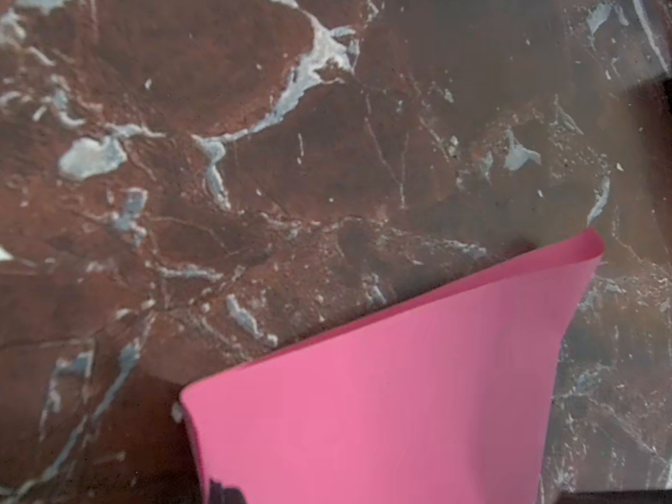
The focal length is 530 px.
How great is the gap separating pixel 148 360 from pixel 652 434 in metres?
0.228

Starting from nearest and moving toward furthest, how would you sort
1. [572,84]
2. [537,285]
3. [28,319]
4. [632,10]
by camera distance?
[28,319], [537,285], [572,84], [632,10]

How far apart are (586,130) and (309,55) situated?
156mm

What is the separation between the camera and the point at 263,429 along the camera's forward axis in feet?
0.369

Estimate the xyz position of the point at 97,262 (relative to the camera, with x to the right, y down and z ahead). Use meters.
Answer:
(-0.043, 0.002, 0.090)

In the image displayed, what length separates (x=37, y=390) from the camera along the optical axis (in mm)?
81

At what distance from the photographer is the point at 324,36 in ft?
0.459

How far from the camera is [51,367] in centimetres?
8.3

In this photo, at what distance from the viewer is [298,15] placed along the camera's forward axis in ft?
0.439

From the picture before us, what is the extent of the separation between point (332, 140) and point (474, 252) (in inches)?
2.53

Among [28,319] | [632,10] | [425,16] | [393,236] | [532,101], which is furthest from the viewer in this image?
[632,10]

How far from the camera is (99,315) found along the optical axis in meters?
0.090

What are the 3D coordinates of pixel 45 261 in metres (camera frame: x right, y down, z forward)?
(-0.050, 0.002, 0.083)

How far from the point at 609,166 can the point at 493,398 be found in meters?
0.134

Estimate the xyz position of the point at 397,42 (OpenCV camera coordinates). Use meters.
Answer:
(0.017, -0.058, 0.163)

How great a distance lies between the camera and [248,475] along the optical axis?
0.109m

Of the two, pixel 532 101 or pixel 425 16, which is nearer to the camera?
pixel 425 16

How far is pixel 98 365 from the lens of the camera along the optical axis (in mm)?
89

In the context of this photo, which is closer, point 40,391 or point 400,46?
point 40,391

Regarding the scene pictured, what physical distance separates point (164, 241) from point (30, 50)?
42 millimetres

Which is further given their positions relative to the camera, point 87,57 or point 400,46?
point 400,46

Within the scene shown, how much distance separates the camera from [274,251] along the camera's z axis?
121mm

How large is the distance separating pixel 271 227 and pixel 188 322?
1.16 inches
